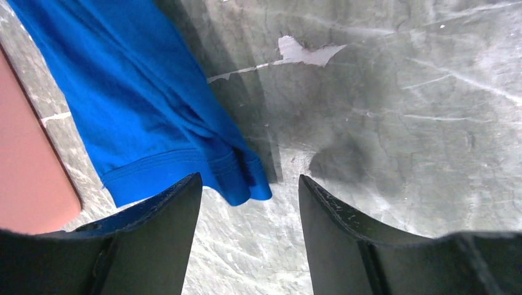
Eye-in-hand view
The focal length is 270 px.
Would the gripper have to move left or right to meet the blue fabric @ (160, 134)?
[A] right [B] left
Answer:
B
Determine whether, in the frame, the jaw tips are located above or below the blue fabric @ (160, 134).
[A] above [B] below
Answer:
B
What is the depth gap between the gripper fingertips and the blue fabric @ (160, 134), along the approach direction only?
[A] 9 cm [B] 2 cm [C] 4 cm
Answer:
C
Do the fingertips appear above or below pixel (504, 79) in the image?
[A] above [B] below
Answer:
B
